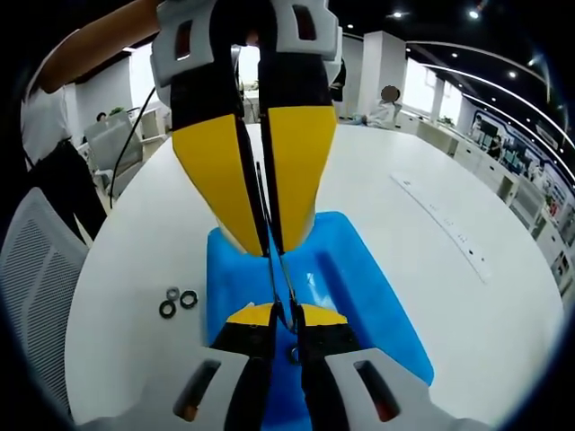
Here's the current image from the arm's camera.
> which is nearer, pixel (402, 94) or pixel (216, 347)
pixel (216, 347)
> Pixel (259, 277) vs pixel (379, 332): is the first one nearer the camera? (yes/no)
no
> For this image, is the camera closer to pixel (403, 274) or not, when compared with pixel (352, 319)? (yes/no)
no
> Next, the distance between pixel (403, 274) and pixel (289, 382). A rough figure will do.
about 16 cm
> Find the depth of pixel (289, 382). A rough figure will do.
about 10 cm
> Find the real distance, not the image one, between pixel (216, 347) and pixel (379, 332). A rough figure will do.
about 12 cm
> Please estimate how far pixel (259, 277) lies from pixel (402, 94). A rough figure will do.
about 490 cm
